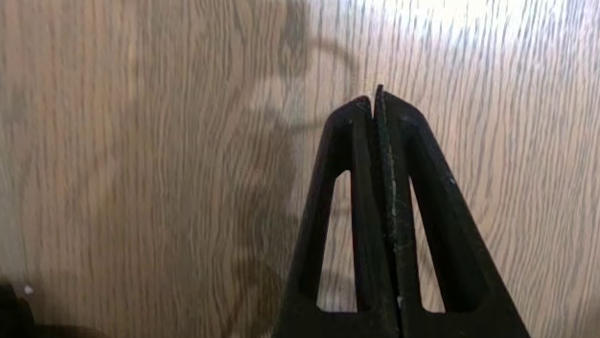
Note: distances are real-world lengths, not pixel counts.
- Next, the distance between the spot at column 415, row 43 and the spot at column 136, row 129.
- 24 cm
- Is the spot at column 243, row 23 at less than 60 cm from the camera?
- yes
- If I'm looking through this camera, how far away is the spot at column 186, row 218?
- 54 cm
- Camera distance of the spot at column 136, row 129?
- 51 cm
